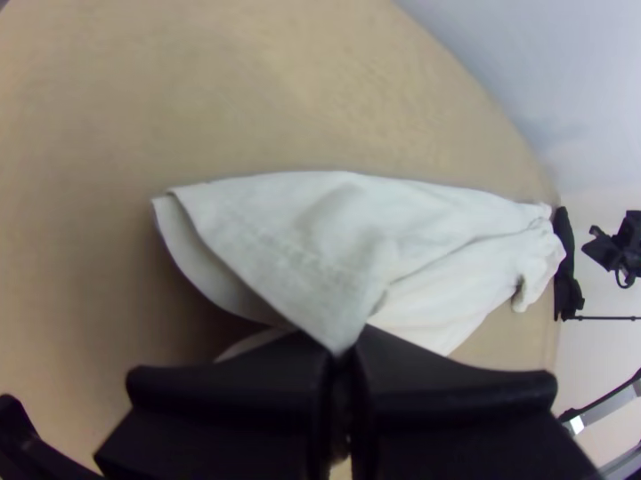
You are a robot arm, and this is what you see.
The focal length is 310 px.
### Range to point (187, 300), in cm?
14.6

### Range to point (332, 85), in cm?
21.5

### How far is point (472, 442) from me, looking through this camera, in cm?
3.7

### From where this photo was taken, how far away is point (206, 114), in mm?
158

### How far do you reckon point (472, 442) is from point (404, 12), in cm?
41.8

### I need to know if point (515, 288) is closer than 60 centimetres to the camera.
yep

